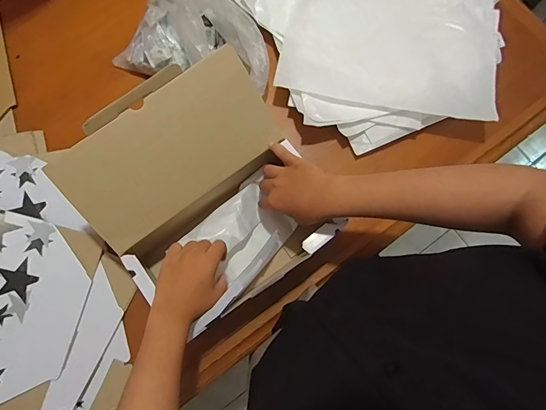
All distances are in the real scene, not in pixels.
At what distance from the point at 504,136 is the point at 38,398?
83.7 centimetres

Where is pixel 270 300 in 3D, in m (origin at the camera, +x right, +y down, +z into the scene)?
(-0.006, 0.150, 0.570)

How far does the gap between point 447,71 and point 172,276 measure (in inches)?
21.37

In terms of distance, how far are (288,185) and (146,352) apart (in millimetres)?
259

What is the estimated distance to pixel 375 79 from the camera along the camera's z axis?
2.014 feet

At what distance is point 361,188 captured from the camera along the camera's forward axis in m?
0.42

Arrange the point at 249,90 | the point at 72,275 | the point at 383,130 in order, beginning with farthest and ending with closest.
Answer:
the point at 383,130 > the point at 72,275 > the point at 249,90

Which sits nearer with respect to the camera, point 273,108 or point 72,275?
point 72,275

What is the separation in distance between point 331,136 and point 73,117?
18.06 inches

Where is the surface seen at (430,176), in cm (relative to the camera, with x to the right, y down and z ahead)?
(16.4, -3.0, 39.6)

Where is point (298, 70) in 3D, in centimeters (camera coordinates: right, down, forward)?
(4.0, -21.7, 59.0)

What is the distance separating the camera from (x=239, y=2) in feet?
2.00

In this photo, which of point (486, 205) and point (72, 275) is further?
point (72, 275)

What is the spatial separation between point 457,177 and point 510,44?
1.406 ft

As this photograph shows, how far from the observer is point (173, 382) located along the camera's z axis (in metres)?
0.38

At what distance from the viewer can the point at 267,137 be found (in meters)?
0.49

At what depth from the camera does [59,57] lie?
63.7cm

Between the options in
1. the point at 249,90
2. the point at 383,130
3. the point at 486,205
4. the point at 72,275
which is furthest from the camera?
the point at 383,130

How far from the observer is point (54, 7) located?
25.43 inches

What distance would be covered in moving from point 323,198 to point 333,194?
0.52 inches

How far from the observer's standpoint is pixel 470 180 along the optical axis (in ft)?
1.25

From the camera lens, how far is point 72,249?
0.54 meters

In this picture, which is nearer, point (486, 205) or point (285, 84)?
point (486, 205)
